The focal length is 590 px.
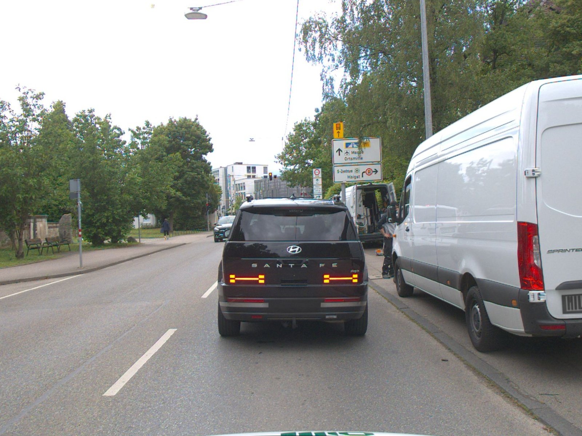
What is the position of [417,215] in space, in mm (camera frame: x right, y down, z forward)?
(2079, -35, 9600)

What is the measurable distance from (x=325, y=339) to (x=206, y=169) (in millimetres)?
55931

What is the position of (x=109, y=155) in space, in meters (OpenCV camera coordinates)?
(-10.09, -3.34, 32.81)

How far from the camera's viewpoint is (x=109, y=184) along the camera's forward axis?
35.5m

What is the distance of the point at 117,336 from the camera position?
25.0ft

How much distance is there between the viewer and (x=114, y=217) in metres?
33.6

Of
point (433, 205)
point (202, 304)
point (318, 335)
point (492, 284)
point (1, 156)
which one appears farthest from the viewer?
point (1, 156)

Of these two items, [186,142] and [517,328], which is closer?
[517,328]

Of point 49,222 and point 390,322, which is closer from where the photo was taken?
point 390,322

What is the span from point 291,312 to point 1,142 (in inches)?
787

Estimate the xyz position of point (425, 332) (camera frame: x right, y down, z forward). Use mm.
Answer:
(1767, 1438, 7735)

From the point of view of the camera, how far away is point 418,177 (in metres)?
9.36

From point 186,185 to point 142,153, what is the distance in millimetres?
23279

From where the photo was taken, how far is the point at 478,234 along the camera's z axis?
6334 millimetres

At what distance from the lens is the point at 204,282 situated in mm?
13532

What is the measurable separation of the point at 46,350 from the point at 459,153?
5393 mm

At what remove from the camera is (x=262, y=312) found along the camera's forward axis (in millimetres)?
6629

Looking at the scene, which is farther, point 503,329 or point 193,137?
point 193,137

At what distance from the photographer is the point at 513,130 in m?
5.53

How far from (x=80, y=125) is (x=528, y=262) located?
30.8 meters

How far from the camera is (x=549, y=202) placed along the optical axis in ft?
16.6

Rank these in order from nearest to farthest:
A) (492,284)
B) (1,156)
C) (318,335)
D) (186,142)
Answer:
1. (492,284)
2. (318,335)
3. (1,156)
4. (186,142)

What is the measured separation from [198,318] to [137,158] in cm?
2919
